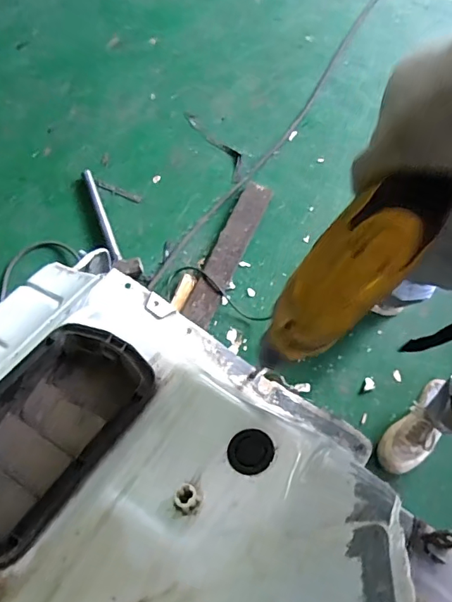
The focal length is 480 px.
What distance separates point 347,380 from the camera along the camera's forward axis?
1187 millimetres

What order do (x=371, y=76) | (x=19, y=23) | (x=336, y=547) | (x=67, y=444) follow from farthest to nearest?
(x=19, y=23) > (x=371, y=76) > (x=67, y=444) > (x=336, y=547)

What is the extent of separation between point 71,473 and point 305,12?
1660mm

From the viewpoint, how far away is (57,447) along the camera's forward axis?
39.1cm

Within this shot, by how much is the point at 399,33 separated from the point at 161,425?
1.657 meters

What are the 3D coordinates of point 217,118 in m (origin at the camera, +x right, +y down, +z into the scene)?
(-0.021, -0.538, 1.401)

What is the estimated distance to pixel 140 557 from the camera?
0.314 meters

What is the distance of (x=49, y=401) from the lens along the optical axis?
1.360ft

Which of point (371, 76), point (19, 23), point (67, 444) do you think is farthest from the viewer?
point (19, 23)

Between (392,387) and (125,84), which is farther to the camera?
(125,84)

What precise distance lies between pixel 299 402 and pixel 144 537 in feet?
0.687

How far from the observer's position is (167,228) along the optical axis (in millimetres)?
1294

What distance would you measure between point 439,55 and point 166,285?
3.846 feet

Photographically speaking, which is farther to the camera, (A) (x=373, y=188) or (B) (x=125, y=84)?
(B) (x=125, y=84)

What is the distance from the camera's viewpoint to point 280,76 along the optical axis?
4.770ft

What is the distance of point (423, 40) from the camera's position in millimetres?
1549

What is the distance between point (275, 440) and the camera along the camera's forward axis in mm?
350

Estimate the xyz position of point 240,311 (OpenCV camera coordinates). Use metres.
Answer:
(0.042, 0.027, 1.236)

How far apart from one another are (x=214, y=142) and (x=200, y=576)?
1.262m

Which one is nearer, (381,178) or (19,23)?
(381,178)

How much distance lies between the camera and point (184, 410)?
37.5cm

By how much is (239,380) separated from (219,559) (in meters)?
0.195

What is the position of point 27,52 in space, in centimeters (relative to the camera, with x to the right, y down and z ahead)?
(-61.6, -78.2, 155.3)
